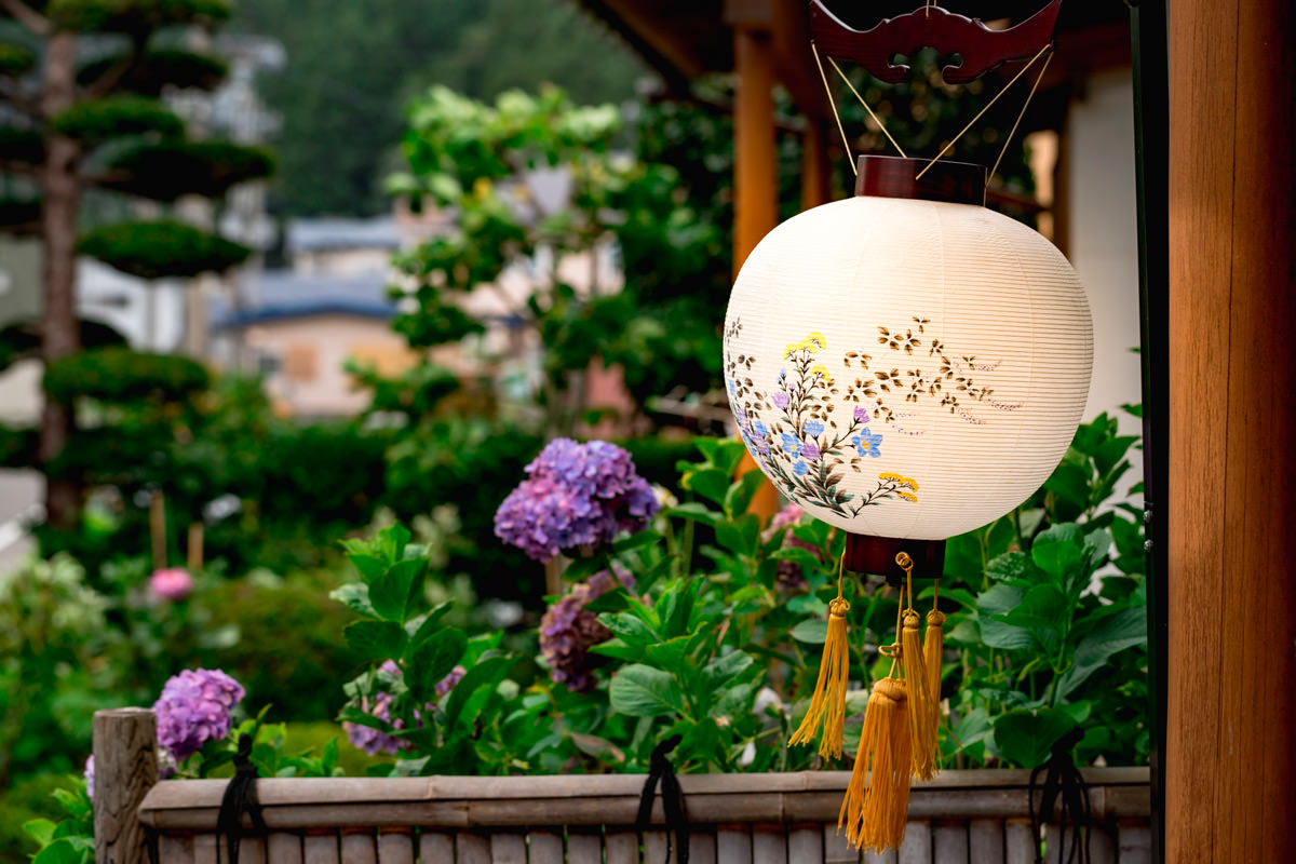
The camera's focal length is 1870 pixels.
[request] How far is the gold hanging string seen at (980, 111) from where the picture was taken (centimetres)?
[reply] Maybe 154.0 cm.
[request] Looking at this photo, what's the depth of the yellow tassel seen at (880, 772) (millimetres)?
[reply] The depth is 1607 mm.
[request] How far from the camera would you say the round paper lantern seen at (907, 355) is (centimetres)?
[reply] I'd say 147.9 cm.
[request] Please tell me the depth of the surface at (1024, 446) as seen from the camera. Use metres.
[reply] Close to 1.522 m.
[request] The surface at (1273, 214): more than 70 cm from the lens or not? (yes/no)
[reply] yes
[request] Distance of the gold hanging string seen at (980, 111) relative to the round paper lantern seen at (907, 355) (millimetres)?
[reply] Somewhere around 222 mm.
